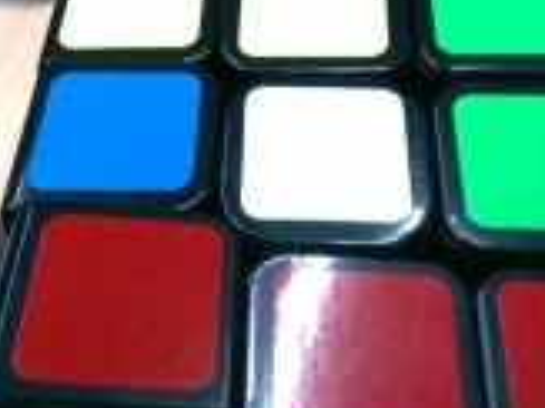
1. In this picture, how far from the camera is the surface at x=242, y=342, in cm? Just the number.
6.5
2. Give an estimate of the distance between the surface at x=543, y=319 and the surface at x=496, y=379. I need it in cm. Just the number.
0.8
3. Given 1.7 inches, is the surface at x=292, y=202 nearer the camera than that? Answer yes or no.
No.
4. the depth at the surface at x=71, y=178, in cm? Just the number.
7.6
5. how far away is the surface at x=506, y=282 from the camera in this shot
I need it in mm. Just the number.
70
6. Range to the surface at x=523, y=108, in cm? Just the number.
8.2
